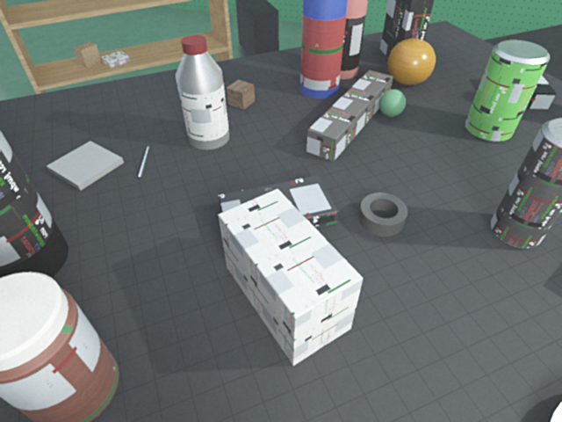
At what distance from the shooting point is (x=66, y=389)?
0.265 meters

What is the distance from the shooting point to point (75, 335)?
10.19 inches

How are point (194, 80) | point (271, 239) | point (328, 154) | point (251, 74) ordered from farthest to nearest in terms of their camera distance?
point (251, 74)
point (328, 154)
point (194, 80)
point (271, 239)

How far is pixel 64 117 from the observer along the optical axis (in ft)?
2.036

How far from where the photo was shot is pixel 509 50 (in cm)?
50.0

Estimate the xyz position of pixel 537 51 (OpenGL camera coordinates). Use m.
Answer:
(0.323, 0.201, -0.498)

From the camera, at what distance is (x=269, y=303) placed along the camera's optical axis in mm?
328

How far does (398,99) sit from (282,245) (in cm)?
36.7

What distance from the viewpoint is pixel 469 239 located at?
440 mm

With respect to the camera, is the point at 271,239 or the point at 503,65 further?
the point at 503,65

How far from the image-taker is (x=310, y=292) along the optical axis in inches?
11.72

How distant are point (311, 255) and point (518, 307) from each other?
0.218 meters

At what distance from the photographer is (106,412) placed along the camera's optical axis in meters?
0.314

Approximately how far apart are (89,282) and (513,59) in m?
0.554

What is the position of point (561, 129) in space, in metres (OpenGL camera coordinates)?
(0.251, 0.073, -0.354)

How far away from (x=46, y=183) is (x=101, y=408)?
1.055 feet

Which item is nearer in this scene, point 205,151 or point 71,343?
point 71,343

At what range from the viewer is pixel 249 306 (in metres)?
0.381

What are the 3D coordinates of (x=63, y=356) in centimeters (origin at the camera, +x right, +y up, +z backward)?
(-13.8, -9.2, -25.0)

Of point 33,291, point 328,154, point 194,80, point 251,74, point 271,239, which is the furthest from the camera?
point 251,74

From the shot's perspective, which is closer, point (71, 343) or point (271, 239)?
point (71, 343)

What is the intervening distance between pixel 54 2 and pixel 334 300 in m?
1.782

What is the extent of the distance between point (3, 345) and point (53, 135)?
0.443 metres
